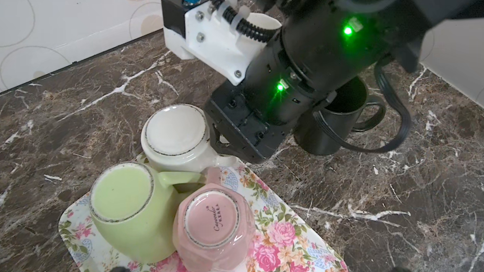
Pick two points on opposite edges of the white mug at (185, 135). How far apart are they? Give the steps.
Real span ≈ 8.1 cm
Endpoints: (179, 104), (192, 171)
Span in pixels = √((192 − 179)² + (171 − 104)²) = 68 px
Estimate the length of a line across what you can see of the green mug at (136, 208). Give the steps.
Real span ≈ 8.1 cm
Endpoints: (121, 252), (151, 168)
Span in pixels = √((151 − 121)² + (252 − 168)²) = 89 px
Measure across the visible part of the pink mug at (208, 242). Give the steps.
Real span ≈ 8.4 cm
Endpoints: (188, 269), (244, 198)
Span in pixels = √((244 − 188)² + (269 − 198)²) = 90 px
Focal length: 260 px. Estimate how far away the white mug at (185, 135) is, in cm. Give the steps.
Depth = focal length × real span / span in pixels = 260 × 8.1 / 68 = 31.0 cm
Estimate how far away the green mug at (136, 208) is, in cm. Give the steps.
Depth = focal length × real span / span in pixels = 260 × 8.1 / 89 = 23.7 cm
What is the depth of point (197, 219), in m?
0.219
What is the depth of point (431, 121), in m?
0.434
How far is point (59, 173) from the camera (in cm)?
35.4
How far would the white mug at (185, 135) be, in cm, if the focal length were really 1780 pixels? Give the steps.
Depth = focal length × real span / span in pixels = 1780 × 8.1 / 68 = 212.0 cm
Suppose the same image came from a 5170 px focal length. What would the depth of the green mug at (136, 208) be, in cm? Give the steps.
Depth = focal length × real span / span in pixels = 5170 × 8.1 / 89 = 470.5 cm
